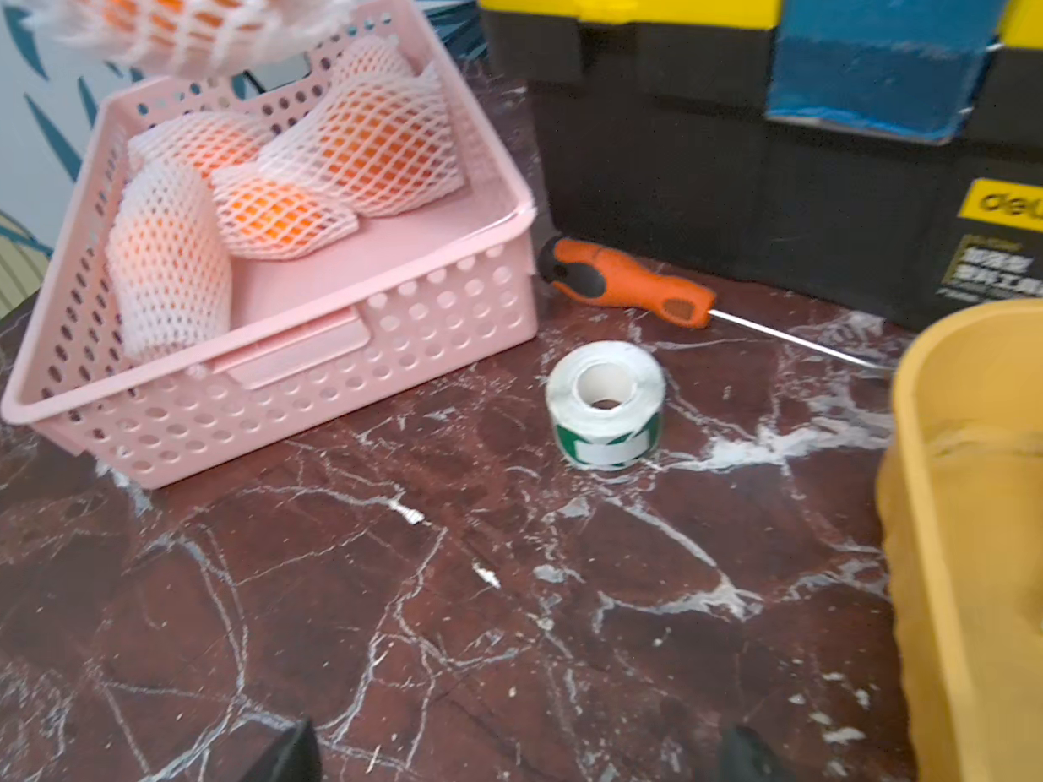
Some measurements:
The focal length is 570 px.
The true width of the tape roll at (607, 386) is 5.1cm.
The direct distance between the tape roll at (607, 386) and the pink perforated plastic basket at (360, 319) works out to 12.0cm.
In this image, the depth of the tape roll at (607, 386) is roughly 27.3cm.
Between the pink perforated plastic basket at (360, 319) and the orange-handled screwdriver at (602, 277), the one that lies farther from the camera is the orange-handled screwdriver.
